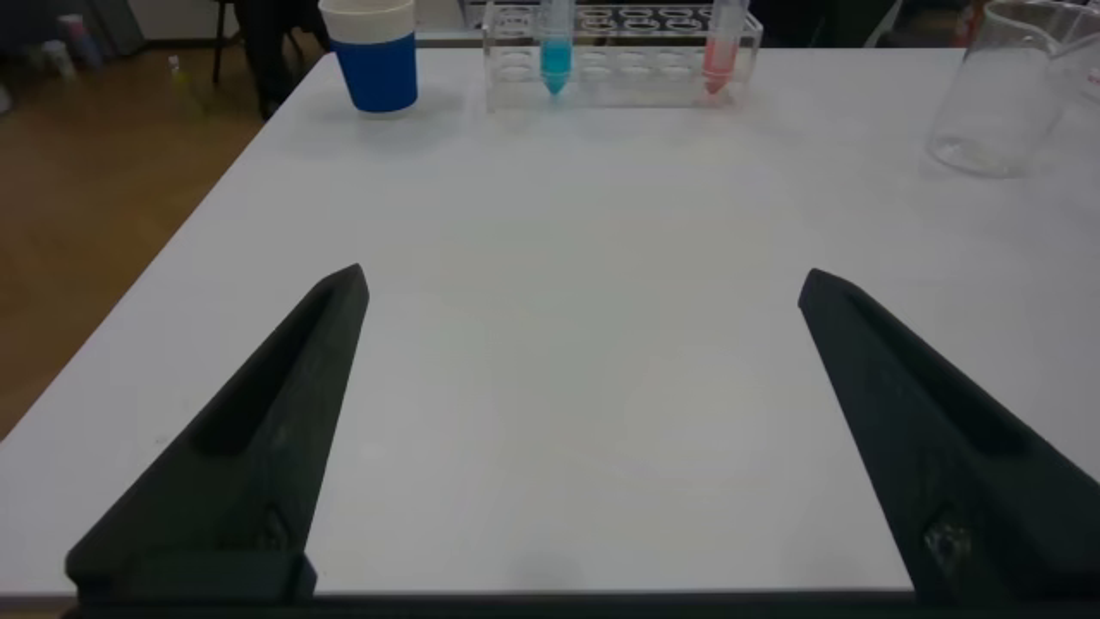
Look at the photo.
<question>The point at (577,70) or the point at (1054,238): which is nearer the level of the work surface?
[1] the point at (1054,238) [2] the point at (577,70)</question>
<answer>1</answer>
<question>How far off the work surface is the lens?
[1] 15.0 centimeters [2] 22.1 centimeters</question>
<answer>2</answer>
